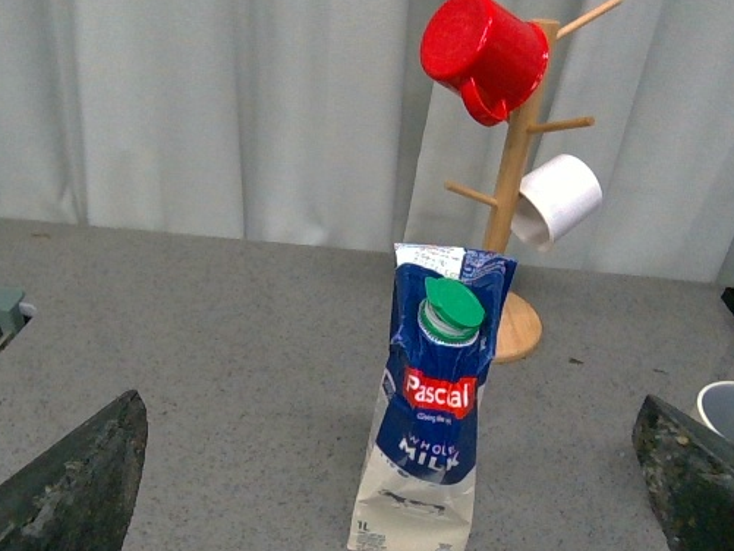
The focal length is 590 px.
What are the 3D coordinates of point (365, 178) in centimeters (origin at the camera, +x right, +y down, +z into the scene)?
(-0.2, -11.1, 67.7)

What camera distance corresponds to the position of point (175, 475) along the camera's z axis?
0.410 metres

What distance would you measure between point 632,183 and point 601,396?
0.269 meters

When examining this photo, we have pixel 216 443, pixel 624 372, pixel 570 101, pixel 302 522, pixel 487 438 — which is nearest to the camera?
pixel 302 522

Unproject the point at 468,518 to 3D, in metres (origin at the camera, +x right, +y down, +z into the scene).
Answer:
(0.059, 0.142, 0.338)

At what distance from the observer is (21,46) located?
0.621m

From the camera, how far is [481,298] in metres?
0.301

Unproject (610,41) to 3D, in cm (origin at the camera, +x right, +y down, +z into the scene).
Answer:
(23.3, -22.4, 58.7)

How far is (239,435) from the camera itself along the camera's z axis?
1.477 ft

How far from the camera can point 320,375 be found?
1.712ft

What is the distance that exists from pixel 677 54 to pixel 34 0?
0.662m

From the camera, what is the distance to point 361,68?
2.018 feet

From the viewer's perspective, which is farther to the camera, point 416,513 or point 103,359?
point 103,359

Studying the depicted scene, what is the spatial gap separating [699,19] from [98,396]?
654 mm

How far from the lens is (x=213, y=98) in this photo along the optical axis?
0.642 m

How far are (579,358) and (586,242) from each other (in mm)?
191

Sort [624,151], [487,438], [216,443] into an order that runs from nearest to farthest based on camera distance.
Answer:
[216,443] → [487,438] → [624,151]

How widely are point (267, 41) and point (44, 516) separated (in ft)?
2.022

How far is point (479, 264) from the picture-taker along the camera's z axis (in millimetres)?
314

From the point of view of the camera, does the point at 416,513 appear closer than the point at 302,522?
Yes

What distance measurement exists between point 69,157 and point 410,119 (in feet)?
1.360

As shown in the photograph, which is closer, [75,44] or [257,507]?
[257,507]

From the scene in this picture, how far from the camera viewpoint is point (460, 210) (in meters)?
0.688
